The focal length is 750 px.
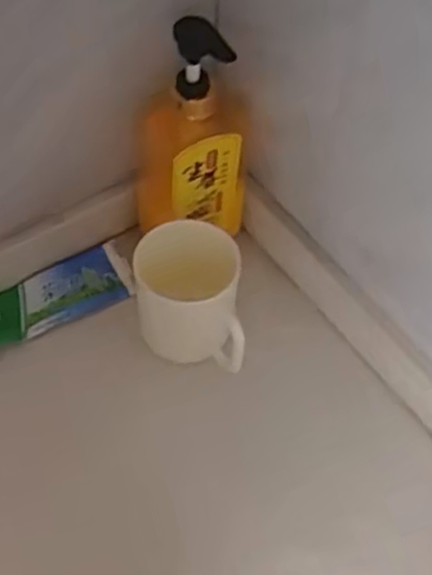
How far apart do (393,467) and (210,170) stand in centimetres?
27.2

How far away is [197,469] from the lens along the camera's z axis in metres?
0.595

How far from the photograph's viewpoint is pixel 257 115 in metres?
0.582

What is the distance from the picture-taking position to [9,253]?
24.15 inches

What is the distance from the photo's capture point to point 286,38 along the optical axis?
1.701 feet

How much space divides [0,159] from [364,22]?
0.894 ft

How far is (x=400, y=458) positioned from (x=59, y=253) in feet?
1.069

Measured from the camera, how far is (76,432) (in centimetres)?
59.2

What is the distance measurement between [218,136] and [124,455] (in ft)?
0.859

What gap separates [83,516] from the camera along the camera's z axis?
58.3 centimetres

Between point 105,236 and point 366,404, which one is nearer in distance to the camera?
point 366,404

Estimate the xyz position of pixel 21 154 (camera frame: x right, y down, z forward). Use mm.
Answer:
(-149, -102, 569)

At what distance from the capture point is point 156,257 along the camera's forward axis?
56.0 centimetres

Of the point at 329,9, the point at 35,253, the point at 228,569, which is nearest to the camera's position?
the point at 329,9

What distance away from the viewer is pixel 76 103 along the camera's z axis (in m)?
0.576

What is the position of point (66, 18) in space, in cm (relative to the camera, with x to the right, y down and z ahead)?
(-10.2, -18.2, 51.5)

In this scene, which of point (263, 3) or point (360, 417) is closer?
point (263, 3)

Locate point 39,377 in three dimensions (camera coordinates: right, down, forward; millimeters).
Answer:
(-142, 72, 590)

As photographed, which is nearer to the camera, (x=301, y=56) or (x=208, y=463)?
(x=301, y=56)

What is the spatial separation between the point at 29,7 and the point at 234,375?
0.308m

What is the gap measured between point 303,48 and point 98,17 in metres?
0.144

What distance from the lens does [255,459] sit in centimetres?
59.4

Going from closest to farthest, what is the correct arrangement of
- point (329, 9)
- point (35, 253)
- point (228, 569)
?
point (329, 9), point (228, 569), point (35, 253)
